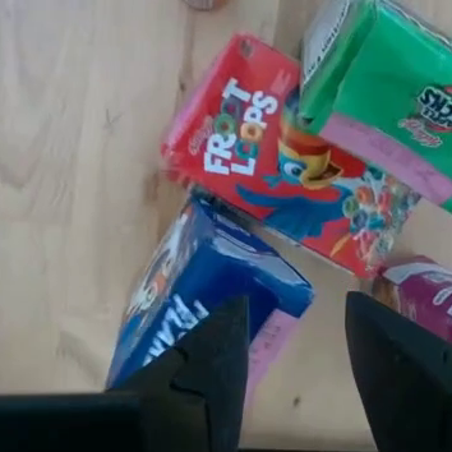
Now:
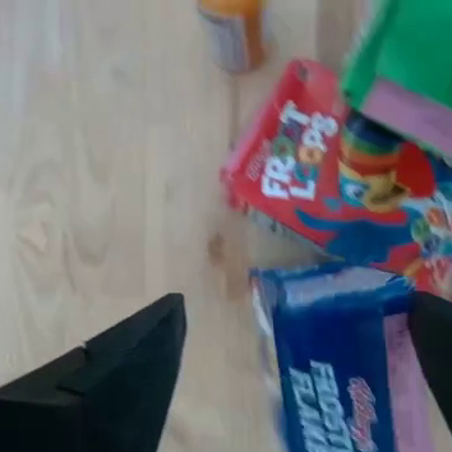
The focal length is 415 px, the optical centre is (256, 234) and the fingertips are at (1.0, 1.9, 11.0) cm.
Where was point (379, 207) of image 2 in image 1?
[315, 185]
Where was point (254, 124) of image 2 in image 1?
[198, 97]
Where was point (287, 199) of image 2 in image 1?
[228, 175]
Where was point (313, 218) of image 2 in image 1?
[252, 194]
